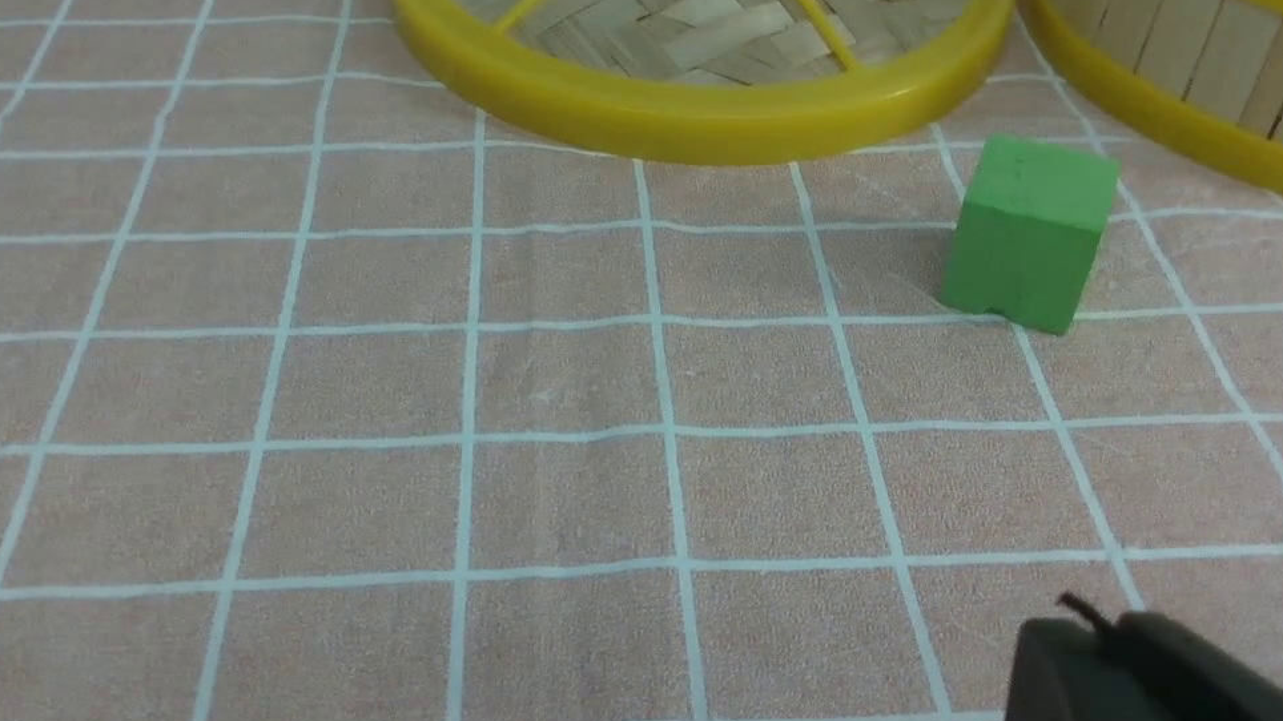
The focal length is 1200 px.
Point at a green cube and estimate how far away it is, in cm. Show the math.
Pixel: (1028, 236)
Endpoints: (1003, 317), (1055, 145)
Span in pixels = √((1055 − 1003)² + (317 − 145)²) = 180 px
True span ≈ 4.6 cm
Depth = focal length × true span / span in pixels = 1200 × 4.6 / 180 = 30.7 cm
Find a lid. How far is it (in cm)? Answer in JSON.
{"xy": [702, 3], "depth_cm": 37.6}
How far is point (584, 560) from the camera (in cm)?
25.4
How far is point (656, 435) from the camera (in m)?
0.280
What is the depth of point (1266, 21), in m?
0.337
